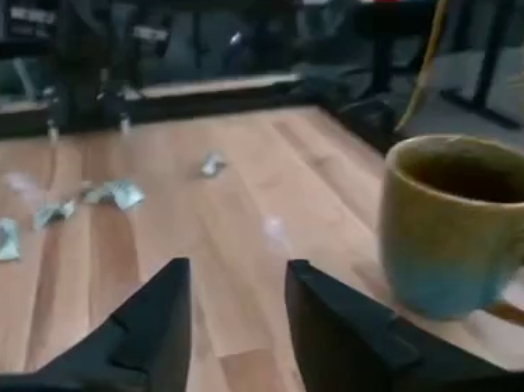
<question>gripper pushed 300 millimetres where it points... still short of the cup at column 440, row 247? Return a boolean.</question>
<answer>false</answer>
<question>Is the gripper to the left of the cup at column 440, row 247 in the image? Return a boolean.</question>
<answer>true</answer>
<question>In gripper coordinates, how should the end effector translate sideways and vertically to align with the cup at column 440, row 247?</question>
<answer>140 millimetres right and 72 millimetres down</answer>
